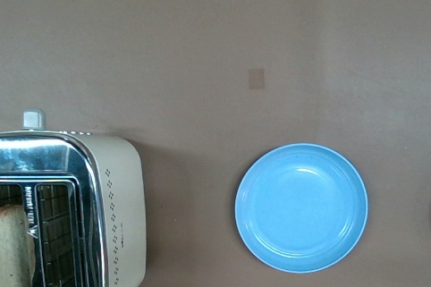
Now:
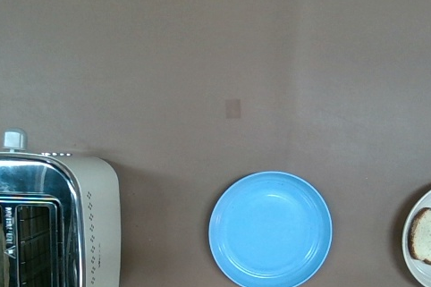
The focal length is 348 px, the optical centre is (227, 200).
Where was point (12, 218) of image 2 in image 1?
[33, 198]
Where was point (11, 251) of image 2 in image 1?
[33, 231]
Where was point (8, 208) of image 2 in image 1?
[28, 188]
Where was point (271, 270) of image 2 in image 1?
[302, 249]
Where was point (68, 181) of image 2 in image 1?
[85, 157]
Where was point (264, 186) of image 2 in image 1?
[292, 160]
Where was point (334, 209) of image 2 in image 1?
[370, 183]
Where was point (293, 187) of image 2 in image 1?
[324, 160]
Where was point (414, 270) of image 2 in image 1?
out of view
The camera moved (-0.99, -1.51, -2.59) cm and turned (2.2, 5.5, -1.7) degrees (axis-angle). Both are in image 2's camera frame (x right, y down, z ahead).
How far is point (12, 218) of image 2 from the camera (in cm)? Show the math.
Match in image 1: (33, 198)
Lens distortion: small
Without the rotation = (33, 198) rotated by (-2.2, -5.5, 1.7) degrees = (-14, 205)
Shift in x = -14 - 12 = -26 px
Pixels from centre = -14 - 227 = -241 px
Depth = (focal length * move right - pixels from centre * move ahead) / shift = (348 * (-0.99) - (-241) * (-2.59)) / (-26) = (-344.52 - 624.19) / (-26) = -968.71 / (-26) = 37.3 cm
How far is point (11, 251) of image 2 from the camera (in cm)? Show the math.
Match in image 1: (33, 231)
Lens distortion: small
Without the rotation = (33, 231) rotated by (-2.2, -5.5, 1.7) degrees = (-15, 240)
Shift in x = -15 - 11 = -26 px
Pixels from centre = -15 - 227 = -242 px
Depth = (focal length * move right - pixels from centre * move ahead) / shift = (348 * (-0.99) - (-242) * (-2.59)) / (-26) = (-344.52 - 626.78) / (-26) = -971.3 / (-26) = 37.4 cm
